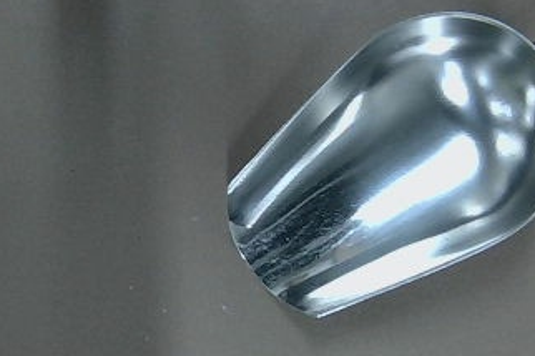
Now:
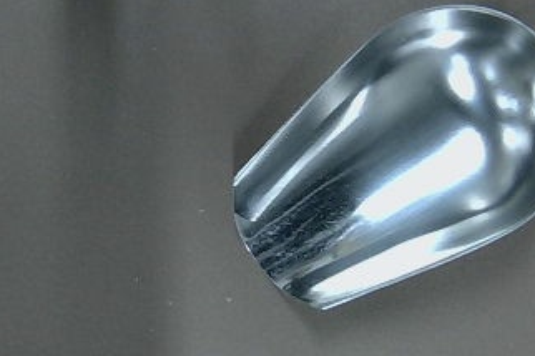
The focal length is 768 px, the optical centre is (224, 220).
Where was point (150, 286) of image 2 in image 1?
[145, 295]
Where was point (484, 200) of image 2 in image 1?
[479, 206]
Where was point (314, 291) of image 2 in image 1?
[310, 299]
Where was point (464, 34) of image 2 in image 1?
[457, 40]
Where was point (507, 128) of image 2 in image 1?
[501, 135]
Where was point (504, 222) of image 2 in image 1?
[499, 227]
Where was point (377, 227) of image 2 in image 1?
[373, 233]
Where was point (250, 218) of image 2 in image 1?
[244, 225]
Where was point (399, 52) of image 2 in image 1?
[393, 59]
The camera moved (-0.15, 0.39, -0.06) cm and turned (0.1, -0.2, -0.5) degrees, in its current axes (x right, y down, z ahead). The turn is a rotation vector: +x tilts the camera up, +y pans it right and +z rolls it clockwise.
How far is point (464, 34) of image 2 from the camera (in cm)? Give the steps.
In image 1: (457, 40)
Lens distortion: small
Without the rotation = (457, 40) rotated by (-0.1, 0.2, 0.5) degrees = (461, 43)
Shift in y = 43 - 34 = 9 px, too small to triangulate
Estimated depth ~ 31.2 cm
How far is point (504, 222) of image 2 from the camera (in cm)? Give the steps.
In image 1: (499, 227)
Lens distortion: small
Without the rotation = (499, 227) rotated by (-0.1, 0.2, 0.5) degrees = (502, 231)
Shift in y = 231 - 222 = 9 px, too small to triangulate
Estimated depth ~ 31.0 cm
